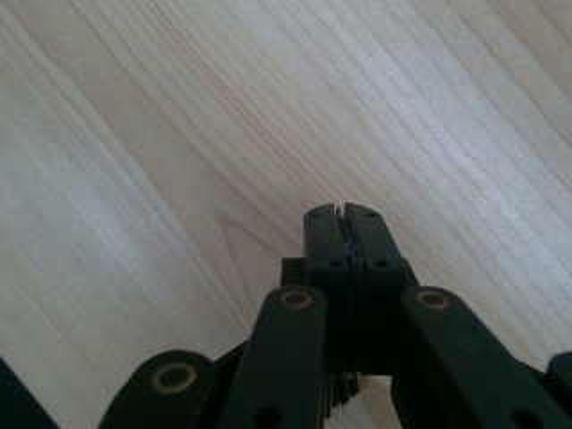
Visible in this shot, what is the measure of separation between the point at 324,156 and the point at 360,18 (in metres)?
0.046

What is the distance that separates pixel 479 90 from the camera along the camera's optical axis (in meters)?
0.121

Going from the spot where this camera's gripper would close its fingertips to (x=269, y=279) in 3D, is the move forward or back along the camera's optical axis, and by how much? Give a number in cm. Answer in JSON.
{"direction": "forward", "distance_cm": 2.3}

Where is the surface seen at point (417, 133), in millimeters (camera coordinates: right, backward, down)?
(43, -124, -26)

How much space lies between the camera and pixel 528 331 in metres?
0.123

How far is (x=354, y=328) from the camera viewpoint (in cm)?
8.0

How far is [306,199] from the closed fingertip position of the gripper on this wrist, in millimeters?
24

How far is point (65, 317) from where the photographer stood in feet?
0.480

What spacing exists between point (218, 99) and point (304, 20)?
0.038 meters

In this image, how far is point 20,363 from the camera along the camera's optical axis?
0.150 metres

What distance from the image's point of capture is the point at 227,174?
0.440 feet

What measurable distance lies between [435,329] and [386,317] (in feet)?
0.058

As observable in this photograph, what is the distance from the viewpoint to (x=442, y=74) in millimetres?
122

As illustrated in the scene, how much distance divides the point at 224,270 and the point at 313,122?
0.059 meters

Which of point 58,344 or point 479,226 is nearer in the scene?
point 479,226

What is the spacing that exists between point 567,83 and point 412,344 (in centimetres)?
10.6

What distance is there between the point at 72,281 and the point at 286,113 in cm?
9.8

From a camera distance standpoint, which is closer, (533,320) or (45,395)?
(533,320)

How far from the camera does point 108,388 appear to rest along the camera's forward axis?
5.75 inches

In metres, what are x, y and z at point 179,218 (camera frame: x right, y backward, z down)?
(-0.037, -0.138, 0.002)

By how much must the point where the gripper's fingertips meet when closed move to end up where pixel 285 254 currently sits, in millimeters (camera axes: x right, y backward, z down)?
(-15, -21, 7)

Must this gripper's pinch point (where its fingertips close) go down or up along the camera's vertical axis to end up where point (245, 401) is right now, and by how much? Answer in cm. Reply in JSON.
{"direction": "down", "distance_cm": 1.7}

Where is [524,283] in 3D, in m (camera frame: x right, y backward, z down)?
(0.078, -0.122, 0.023)

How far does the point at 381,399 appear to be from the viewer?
0.131m

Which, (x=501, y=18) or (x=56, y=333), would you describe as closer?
(x=501, y=18)
